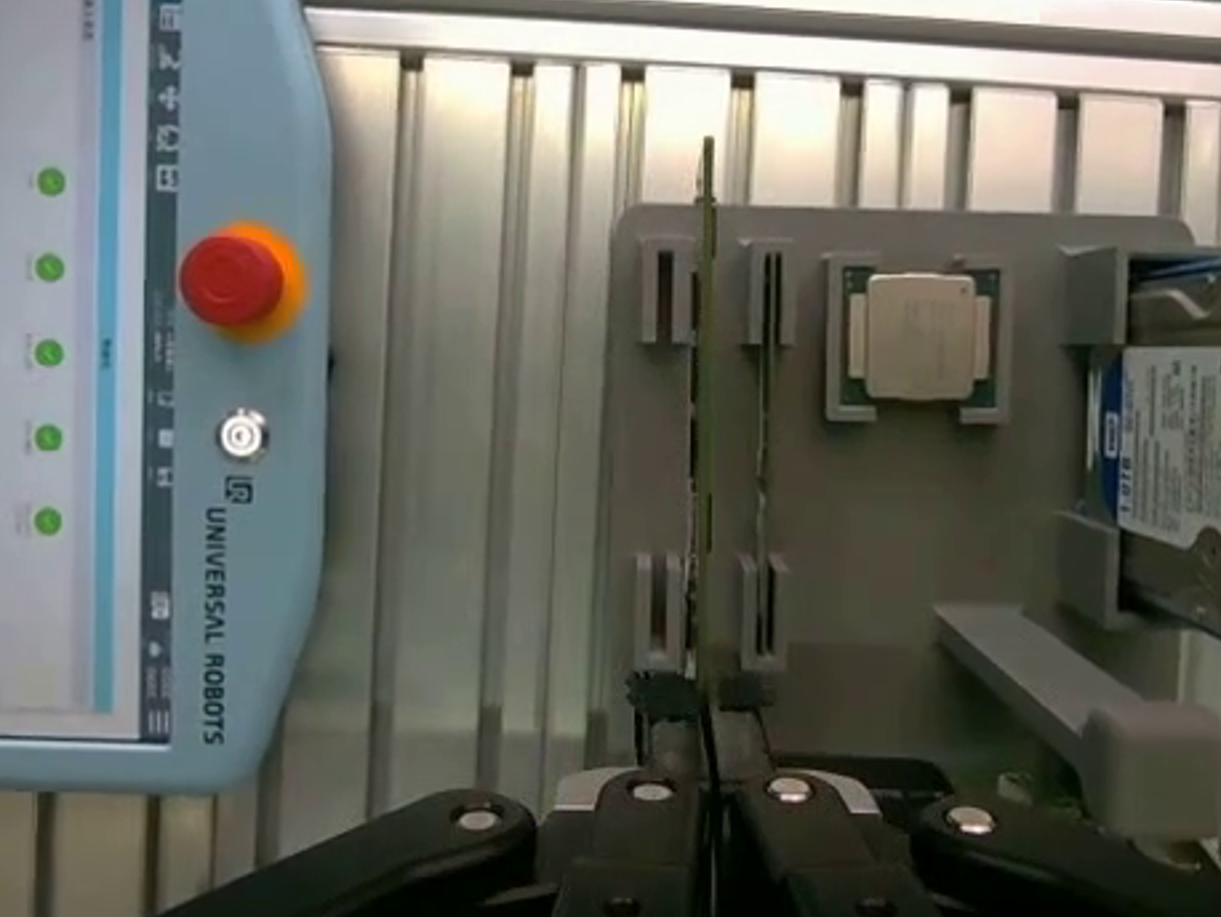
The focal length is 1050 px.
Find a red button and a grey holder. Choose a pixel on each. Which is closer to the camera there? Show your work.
Red button: at (233, 273), depth ≈ 31.9 cm
Grey holder: at (1150, 758), depth ≈ 24.1 cm
Compare the depths: 24.1 < 31.9
Closer: grey holder
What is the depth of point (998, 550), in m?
0.378
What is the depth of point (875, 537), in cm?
37.6
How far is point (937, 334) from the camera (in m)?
0.362
